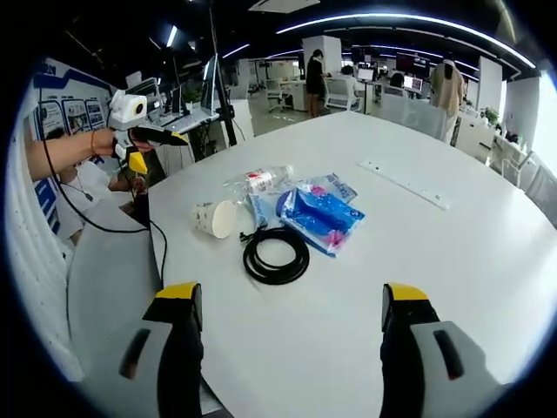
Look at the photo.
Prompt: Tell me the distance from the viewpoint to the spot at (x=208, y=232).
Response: About 31.7 cm from the camera.

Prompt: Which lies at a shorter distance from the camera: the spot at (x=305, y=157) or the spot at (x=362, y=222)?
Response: The spot at (x=362, y=222) is the nearer one.

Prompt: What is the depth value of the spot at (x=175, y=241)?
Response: I'd estimate 34.1 cm.

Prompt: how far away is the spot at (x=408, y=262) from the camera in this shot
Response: The depth is 25.4 cm.

